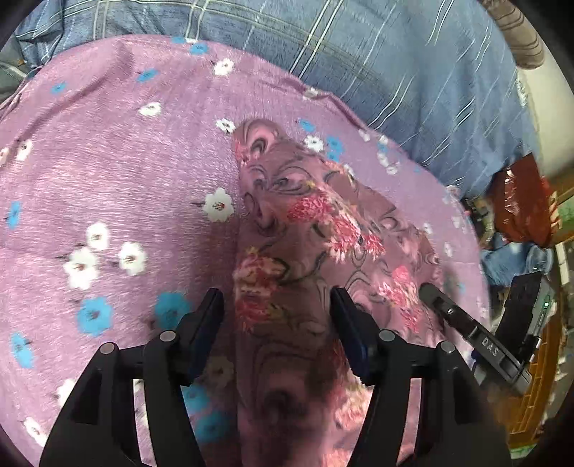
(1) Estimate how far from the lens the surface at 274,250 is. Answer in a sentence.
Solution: The camera is 104 millimeters from the surface at 274,250.
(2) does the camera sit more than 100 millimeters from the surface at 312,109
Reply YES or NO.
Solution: YES
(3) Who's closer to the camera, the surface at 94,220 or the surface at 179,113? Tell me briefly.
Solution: The surface at 94,220, by the look of it.
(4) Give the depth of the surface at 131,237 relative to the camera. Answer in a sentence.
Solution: Its depth is about 107 millimeters.
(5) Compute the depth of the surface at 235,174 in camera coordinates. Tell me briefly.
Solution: About 149 millimeters.
